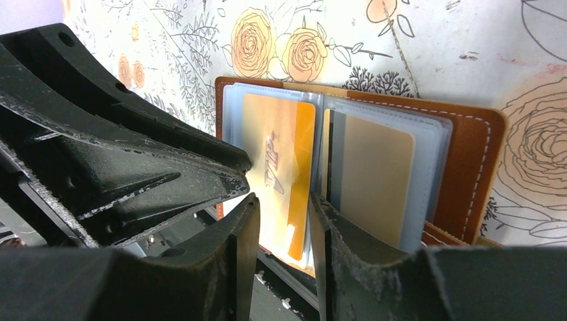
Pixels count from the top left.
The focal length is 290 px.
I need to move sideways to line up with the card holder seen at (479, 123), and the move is 6.6 centimeters to the right.
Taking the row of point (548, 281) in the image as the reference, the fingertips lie above it.
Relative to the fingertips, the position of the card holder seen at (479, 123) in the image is higher.
